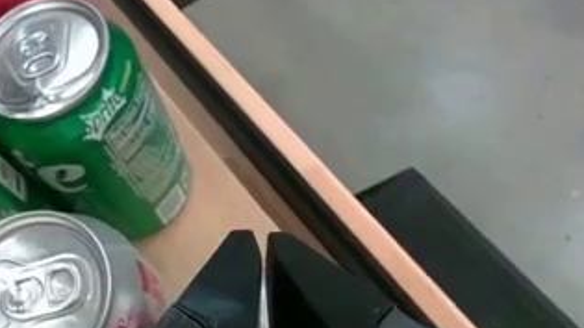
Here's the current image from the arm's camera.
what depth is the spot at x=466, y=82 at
Depth: 59 inches.
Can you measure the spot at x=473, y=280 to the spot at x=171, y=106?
Roughly 22 inches.
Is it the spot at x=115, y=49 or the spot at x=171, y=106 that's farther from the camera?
the spot at x=171, y=106
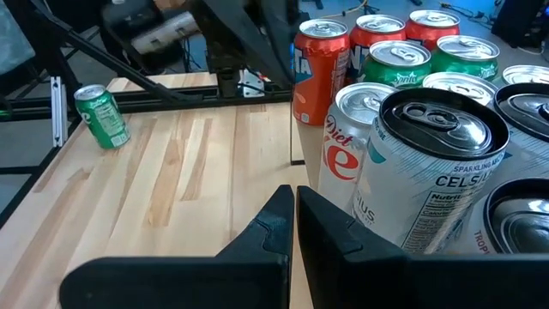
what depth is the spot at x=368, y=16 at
Depth: 13 inches.
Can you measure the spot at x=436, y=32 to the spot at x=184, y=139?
Roughly 19 inches.
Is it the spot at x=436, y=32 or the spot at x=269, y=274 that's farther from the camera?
the spot at x=436, y=32
